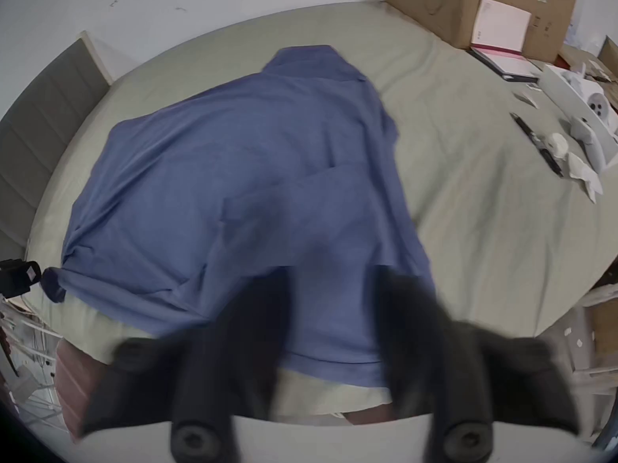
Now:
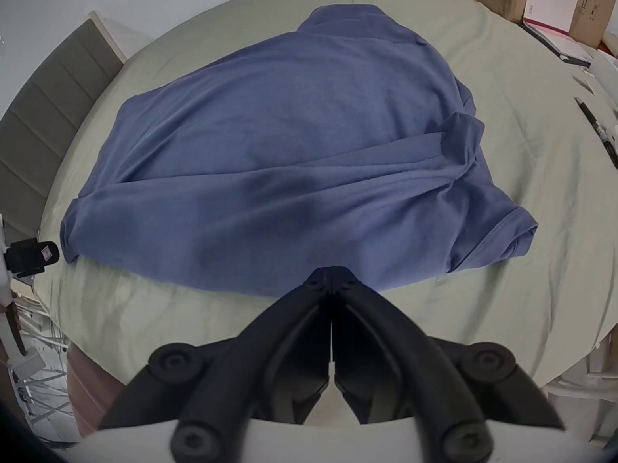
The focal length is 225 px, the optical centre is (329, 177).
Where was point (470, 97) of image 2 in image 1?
[393, 125]
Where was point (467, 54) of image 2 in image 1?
[403, 85]
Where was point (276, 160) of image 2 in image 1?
[237, 179]
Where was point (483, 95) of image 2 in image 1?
[409, 121]
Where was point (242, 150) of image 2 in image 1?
[213, 172]
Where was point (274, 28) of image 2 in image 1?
[245, 65]
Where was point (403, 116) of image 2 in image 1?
[335, 143]
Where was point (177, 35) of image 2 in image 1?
[162, 64]
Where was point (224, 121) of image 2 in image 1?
[200, 148]
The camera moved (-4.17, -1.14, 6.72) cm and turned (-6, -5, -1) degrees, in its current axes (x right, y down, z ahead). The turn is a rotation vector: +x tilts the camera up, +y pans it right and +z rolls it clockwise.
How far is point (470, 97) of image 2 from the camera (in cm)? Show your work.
Match in image 1: (393, 125)
Lens distortion: too large to triangulate
Depth ≈ 21.7 cm
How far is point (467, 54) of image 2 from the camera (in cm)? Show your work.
Match in image 1: (403, 85)
Lens distortion: too large to triangulate
Depth ≈ 25.9 cm
